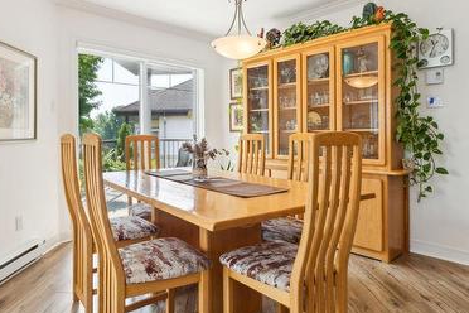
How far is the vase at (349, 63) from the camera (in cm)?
306.7
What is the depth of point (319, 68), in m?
3.307
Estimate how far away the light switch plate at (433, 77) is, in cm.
280.3
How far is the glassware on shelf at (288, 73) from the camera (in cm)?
358.6
